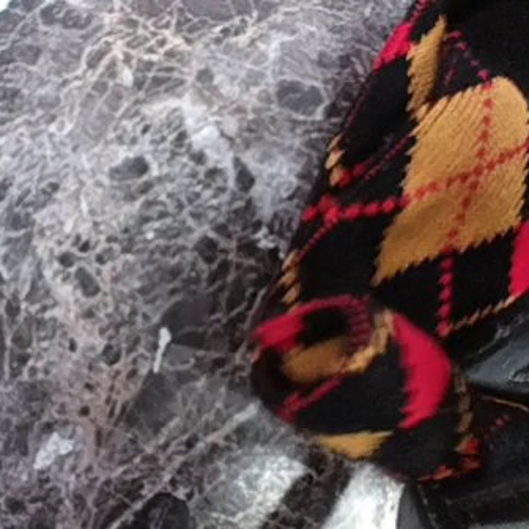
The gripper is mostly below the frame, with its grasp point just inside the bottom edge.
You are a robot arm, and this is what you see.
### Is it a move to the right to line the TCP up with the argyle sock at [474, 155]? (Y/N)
Y.

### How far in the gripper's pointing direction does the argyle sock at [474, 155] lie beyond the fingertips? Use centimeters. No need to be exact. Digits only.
4

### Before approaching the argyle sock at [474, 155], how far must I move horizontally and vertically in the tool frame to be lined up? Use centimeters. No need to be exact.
4 right / 6 up

